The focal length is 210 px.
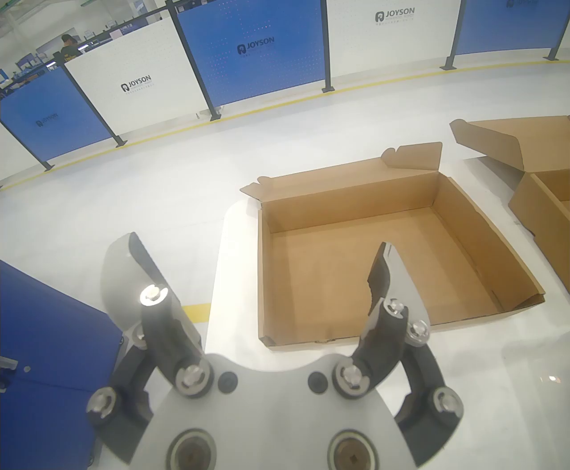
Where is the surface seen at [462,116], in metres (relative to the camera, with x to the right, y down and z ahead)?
(1.615, -1.034, 1.728)

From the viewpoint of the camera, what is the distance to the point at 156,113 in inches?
109.22

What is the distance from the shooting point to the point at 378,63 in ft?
7.862

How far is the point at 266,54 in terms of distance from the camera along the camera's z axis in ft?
7.541

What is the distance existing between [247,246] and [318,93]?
113.30 inches

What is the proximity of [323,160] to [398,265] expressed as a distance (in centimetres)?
178.0

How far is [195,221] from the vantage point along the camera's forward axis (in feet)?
5.314

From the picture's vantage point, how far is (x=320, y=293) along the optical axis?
32.4cm

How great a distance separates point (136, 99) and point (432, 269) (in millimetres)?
3542

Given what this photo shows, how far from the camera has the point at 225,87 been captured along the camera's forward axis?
2569 millimetres

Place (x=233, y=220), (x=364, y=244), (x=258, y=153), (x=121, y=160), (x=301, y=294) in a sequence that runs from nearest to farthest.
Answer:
1. (x=301, y=294)
2. (x=364, y=244)
3. (x=233, y=220)
4. (x=258, y=153)
5. (x=121, y=160)

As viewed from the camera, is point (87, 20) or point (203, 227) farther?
point (87, 20)

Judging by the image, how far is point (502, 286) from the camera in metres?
0.253

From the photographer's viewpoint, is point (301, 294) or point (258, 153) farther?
point (258, 153)

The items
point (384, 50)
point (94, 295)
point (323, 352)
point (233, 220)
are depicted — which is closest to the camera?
point (323, 352)

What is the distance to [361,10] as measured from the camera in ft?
6.474

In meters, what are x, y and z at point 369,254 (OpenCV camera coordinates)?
(0.155, 0.031, 0.349)

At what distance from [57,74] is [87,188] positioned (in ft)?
4.740

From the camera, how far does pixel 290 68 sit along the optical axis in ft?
7.946

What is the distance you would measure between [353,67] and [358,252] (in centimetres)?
299.6

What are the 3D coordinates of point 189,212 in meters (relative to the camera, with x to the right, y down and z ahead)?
(-0.696, -0.190, 1.707)

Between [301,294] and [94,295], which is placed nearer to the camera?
[301,294]

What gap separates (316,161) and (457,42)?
2373mm
